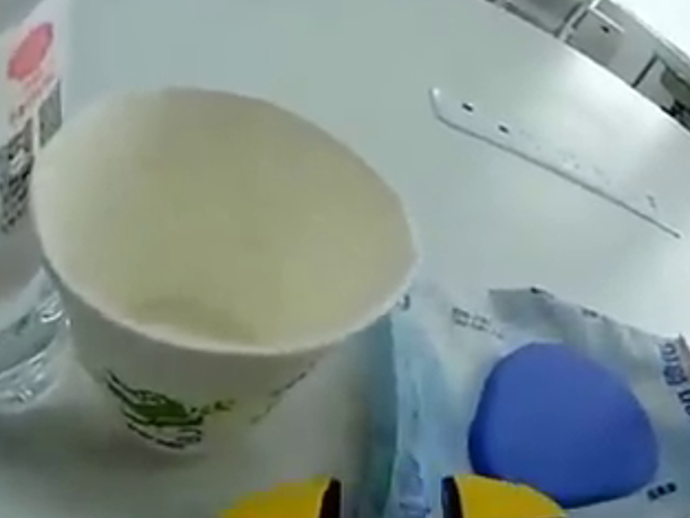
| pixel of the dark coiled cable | no dark coiled cable visible |
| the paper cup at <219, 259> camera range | 126 mm |
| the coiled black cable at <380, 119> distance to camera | not visible |
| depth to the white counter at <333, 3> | 414 mm |
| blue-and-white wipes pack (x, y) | <567, 424> |
